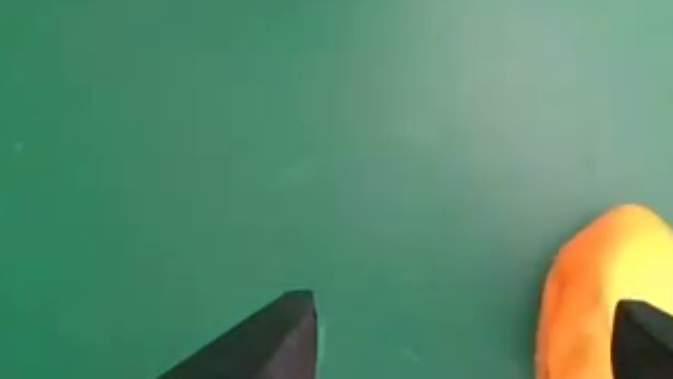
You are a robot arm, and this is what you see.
- 3D distance between the surface at (203, 166) and the surface at (637, 48): 0.163 meters
- 3D distance between the surface at (410, 358) and the surface at (402, 231): 0.045 meters
- 3D distance between the surface at (458, 186) and the surface at (124, 82): 0.132 meters
- depth at the surface at (203, 166): 0.267 meters
- the surface at (544, 11) distance to camera: 0.247 meters
